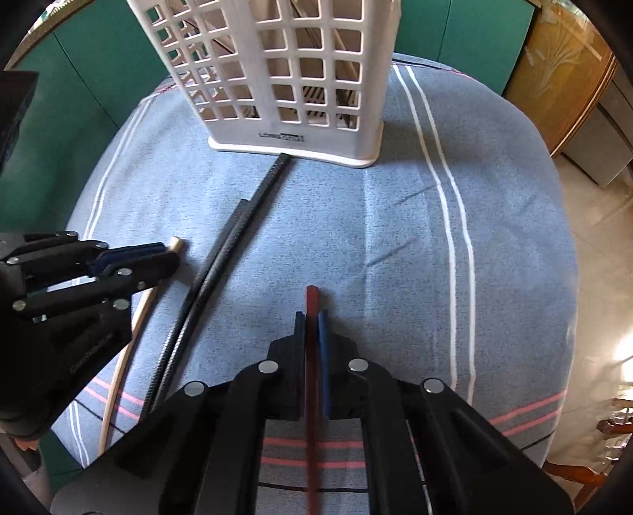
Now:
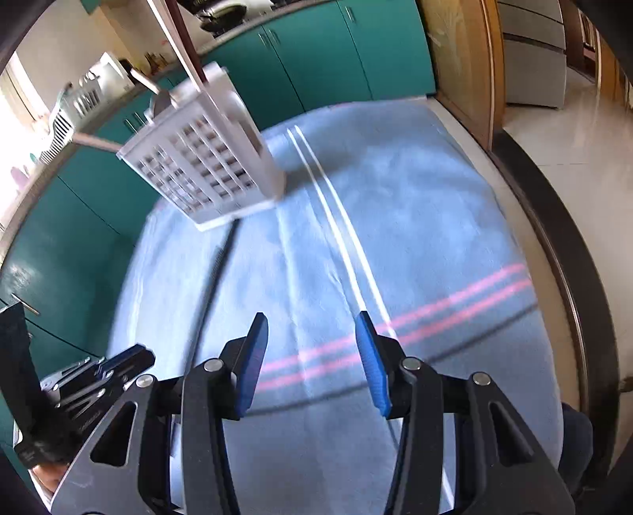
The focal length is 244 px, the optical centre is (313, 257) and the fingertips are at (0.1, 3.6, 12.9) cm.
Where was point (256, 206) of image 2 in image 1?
[331, 155]
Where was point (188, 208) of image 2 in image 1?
[207, 109]
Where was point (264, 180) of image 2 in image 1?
[371, 124]
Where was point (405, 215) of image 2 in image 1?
[526, 286]
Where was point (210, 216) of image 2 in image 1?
[241, 135]
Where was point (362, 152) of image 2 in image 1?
[497, 161]
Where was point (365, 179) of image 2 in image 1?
[496, 204]
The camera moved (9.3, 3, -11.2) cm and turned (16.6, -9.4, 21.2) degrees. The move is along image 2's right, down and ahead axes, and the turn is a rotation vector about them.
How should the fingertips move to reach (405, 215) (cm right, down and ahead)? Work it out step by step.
Same point in image 1: (526, 286)
Lens distortion: too large to triangulate
Depth by eye ≈ 20.8 cm
Right of the camera ≈ 8.4 cm
Down from the camera ≈ -3.8 cm
Offset = (right, down, depth) - fingertips = (8.4, -3.8, 20.8) - (0.1, 3.6, 12.9) = (8.3, -7.4, 7.9) cm
Between the fingers? no
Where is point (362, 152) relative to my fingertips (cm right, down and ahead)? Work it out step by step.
Same point in image 1: (497, 161)
Lens distortion: too large to triangulate
Depth by eye ≈ 27.0 cm
Right of the camera ≈ 5.9 cm
Down from the camera ≈ -12.6 cm
Offset = (right, down, depth) - fingertips = (5.9, -12.6, 27.0) - (0.1, 3.6, 12.9) = (5.8, -16.2, 14.1) cm
Between the fingers? no
